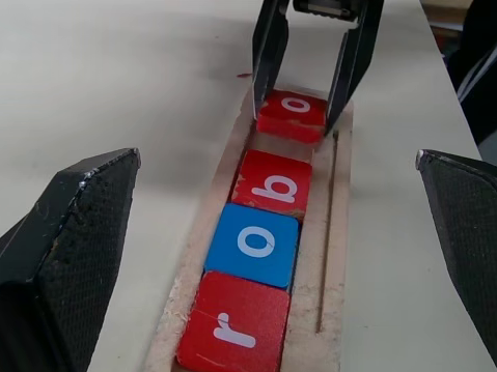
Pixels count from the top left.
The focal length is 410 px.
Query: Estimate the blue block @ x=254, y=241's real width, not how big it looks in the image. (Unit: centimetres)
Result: Around 3.1cm
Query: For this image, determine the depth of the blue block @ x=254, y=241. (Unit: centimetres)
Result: Around 15.6cm
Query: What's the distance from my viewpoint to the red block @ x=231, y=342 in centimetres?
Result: Around 12.8cm
